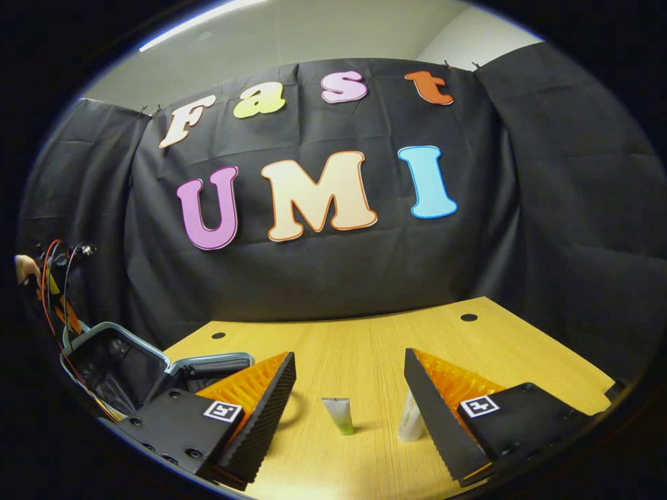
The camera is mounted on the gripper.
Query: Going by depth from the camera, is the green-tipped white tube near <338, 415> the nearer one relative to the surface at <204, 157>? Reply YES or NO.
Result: YES
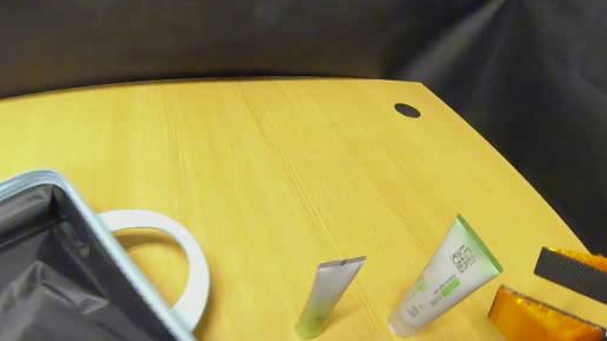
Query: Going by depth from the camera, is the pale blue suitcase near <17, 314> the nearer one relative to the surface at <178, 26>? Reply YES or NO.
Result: YES
